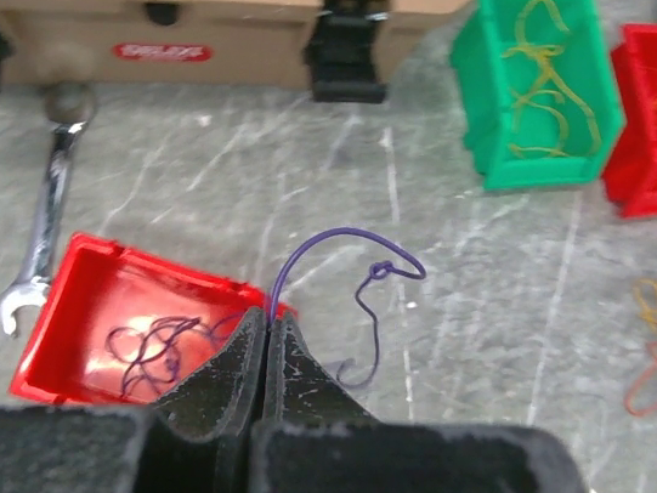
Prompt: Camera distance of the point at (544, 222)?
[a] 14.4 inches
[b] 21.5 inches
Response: [b] 21.5 inches

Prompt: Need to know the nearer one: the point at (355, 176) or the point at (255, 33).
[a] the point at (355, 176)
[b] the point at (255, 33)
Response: [b] the point at (255, 33)

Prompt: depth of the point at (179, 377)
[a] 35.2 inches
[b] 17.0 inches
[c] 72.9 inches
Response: [b] 17.0 inches

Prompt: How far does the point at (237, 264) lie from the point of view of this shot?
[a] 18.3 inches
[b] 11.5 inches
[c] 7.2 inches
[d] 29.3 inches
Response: [a] 18.3 inches

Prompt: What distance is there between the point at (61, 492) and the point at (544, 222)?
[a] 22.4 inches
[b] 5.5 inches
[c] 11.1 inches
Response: [a] 22.4 inches

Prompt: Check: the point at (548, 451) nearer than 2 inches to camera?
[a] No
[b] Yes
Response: [b] Yes

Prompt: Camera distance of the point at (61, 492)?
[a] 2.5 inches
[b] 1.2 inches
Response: [b] 1.2 inches

